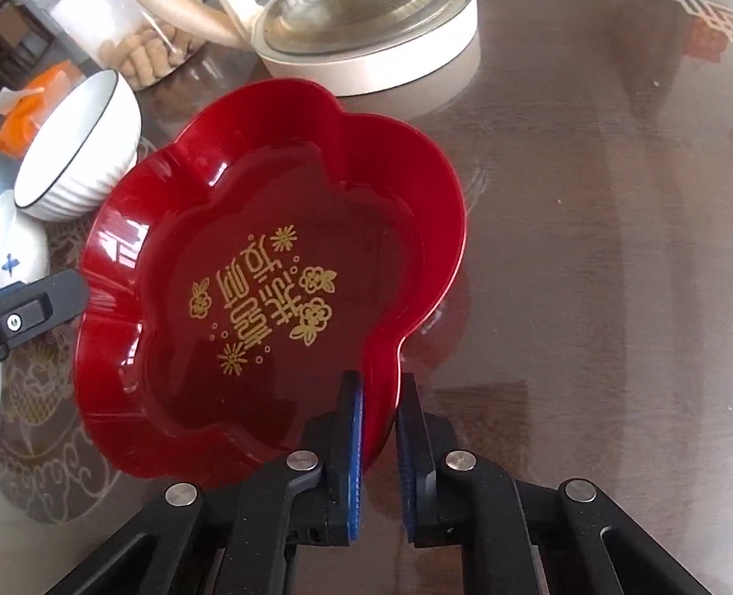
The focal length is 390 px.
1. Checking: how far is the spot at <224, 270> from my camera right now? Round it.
I'd say 0.17 meters.
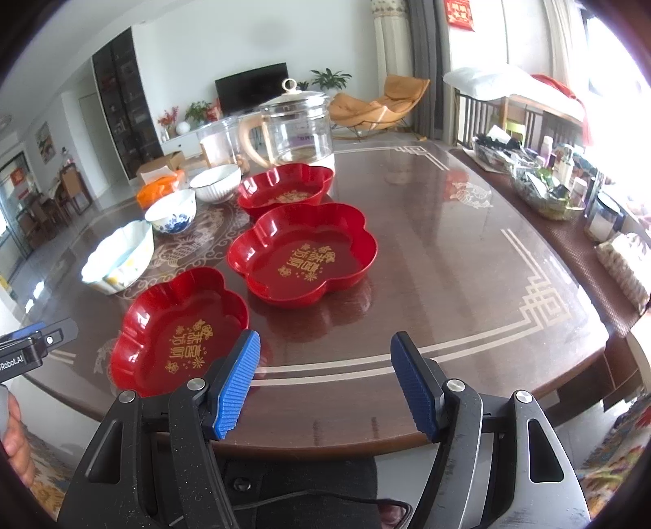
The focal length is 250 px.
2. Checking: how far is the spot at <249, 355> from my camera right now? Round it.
I'd say 0.10 meters.
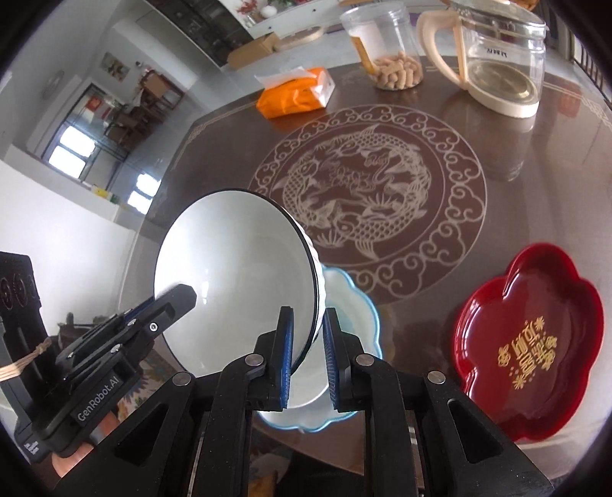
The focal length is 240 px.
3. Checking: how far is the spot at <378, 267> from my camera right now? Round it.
I'd say 0.25 meters.
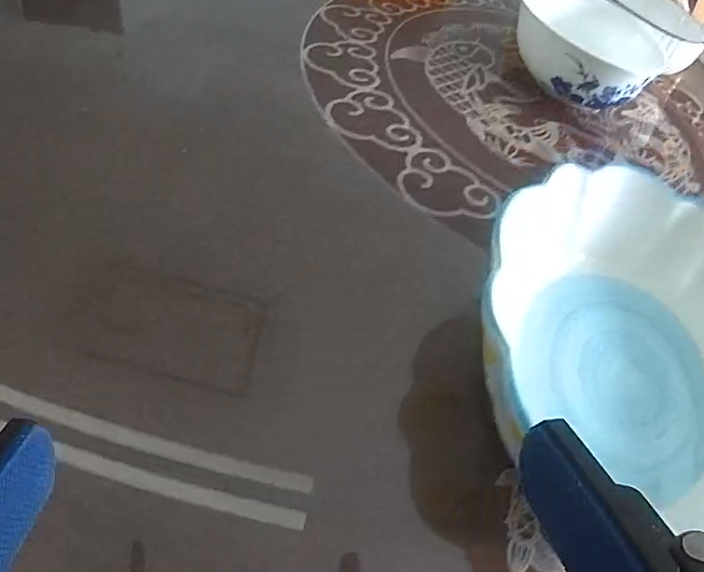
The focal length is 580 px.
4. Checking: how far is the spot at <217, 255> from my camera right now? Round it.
I'd say 0.24 meters.
